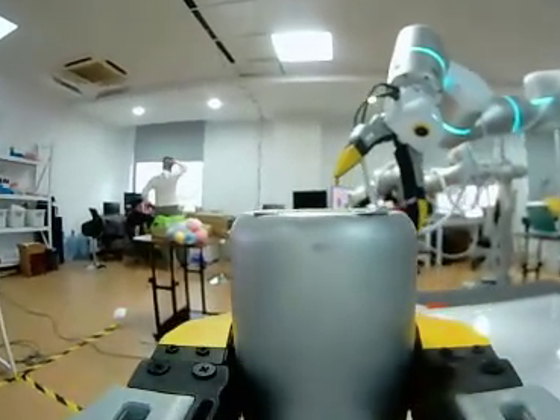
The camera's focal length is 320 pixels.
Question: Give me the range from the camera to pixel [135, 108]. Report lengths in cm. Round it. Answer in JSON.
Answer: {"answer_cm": 453}

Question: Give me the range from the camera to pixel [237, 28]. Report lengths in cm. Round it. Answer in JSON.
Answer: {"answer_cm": 268}

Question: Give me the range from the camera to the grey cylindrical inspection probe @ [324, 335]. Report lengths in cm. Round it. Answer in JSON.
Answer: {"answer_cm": 7}

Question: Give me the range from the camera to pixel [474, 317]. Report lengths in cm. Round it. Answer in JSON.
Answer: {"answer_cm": 48}

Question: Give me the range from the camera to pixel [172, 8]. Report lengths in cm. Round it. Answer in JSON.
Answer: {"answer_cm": 227}

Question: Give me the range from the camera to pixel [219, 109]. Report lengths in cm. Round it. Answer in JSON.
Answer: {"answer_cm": 477}

